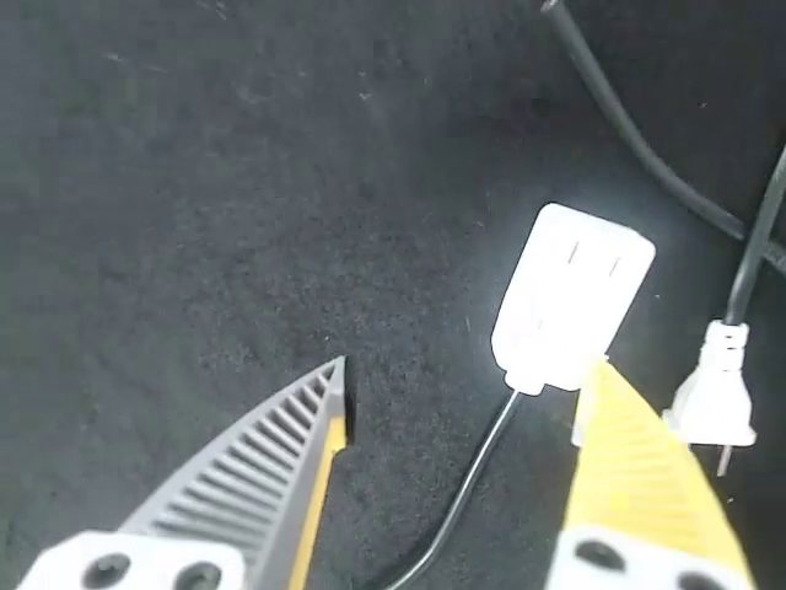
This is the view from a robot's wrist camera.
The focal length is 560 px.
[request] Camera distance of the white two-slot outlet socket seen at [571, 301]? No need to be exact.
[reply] About 16 centimeters
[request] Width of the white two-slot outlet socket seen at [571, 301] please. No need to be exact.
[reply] About 3 centimeters
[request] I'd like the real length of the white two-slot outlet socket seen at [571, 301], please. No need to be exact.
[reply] About 6 centimeters
